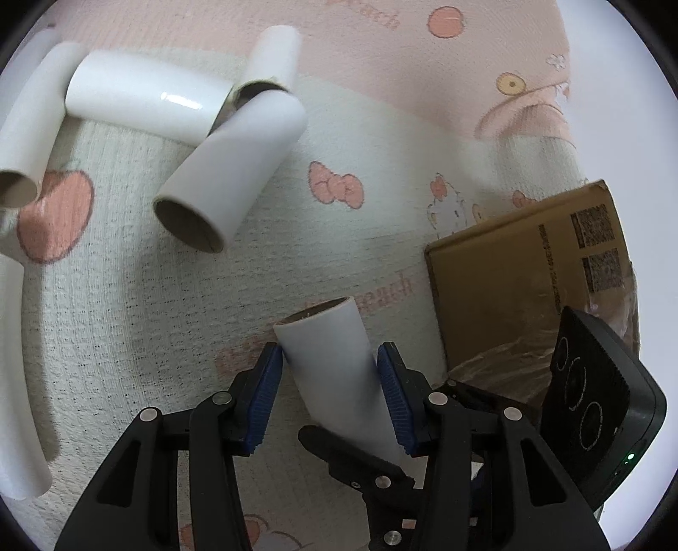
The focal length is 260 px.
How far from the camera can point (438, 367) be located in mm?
236

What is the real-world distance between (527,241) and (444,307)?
0.11 m

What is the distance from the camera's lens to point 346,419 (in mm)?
106

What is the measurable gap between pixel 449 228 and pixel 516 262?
0.450 ft

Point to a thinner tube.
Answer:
(273,53)

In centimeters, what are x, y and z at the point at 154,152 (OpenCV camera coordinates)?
(-10.4, -7.4, 10.9)

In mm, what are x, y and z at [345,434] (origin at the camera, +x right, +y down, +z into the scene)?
(5, 71, 107)

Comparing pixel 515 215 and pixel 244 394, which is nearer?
pixel 244 394

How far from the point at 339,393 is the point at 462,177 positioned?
1.416 ft

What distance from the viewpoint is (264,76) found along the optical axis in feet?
0.40

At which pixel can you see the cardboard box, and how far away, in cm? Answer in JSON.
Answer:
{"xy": [509, 293], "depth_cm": 18.9}

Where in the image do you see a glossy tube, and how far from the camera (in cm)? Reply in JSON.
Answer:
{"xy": [148, 100], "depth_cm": 8.2}

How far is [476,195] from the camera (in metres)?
0.42

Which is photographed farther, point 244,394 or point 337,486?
point 337,486

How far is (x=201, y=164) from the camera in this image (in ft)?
0.32

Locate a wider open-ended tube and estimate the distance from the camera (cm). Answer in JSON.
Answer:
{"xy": [233, 170], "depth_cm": 10.2}

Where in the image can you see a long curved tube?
[13, 382]

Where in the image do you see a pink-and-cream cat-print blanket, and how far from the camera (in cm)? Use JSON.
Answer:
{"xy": [140, 322], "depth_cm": 9.7}

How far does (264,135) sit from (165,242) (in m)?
0.07

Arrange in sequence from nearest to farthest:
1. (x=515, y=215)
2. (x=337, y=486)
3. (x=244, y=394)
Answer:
1. (x=244, y=394)
2. (x=337, y=486)
3. (x=515, y=215)

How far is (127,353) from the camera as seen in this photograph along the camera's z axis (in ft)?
0.29

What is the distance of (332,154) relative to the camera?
0.20 m

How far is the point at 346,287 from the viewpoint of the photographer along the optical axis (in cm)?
18.2
